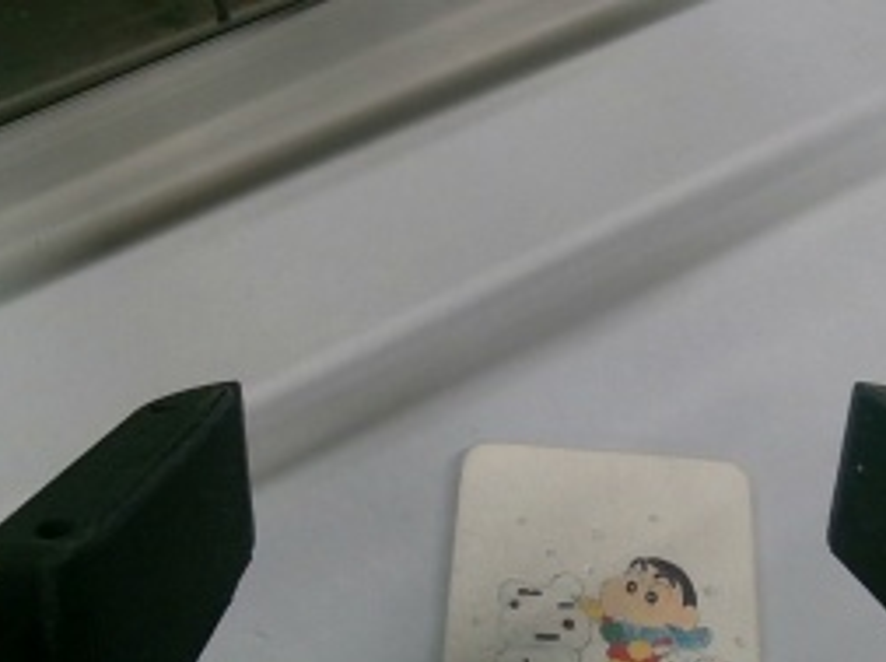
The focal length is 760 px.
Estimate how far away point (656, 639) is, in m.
0.141
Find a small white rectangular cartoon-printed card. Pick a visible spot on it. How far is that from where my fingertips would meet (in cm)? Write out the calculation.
Where the fingertips would meet: at (562, 464), depth ≈ 11.2 cm
Small white rectangular cartoon-printed card: at (600, 649), depth ≈ 14.0 cm
Forward = object depth − fingertip depth = 14.0 − 11.2 = 2.8 cm
Right of the fingertips ≈ 1.0 cm
Down from the fingertips ≈ 3.6 cm
Total distance = √(forward² + right² + down²) = √(2.8² + 1.0² + 3.6²) = 4.7 cm
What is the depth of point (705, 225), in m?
0.178
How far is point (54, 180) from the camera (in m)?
0.184
